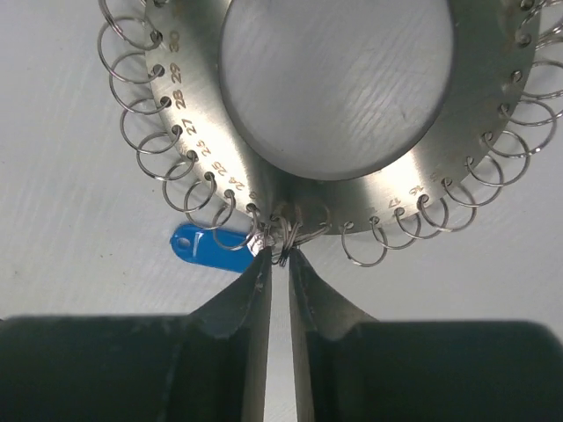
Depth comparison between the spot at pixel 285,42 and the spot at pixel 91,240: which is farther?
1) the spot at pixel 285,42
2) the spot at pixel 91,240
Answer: 2) the spot at pixel 91,240
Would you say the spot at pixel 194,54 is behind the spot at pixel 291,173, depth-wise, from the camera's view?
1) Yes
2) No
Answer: 2) No
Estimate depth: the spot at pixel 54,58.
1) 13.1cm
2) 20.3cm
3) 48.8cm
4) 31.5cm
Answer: 1) 13.1cm
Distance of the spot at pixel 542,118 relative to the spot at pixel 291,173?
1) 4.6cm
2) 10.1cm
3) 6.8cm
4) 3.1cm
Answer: 2) 10.1cm
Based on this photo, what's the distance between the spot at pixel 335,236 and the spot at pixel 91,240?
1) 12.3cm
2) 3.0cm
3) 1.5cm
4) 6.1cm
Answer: 1) 12.3cm
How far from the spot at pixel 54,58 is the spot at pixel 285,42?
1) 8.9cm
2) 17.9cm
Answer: 1) 8.9cm
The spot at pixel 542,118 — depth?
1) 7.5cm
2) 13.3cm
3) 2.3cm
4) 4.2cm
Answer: 2) 13.3cm
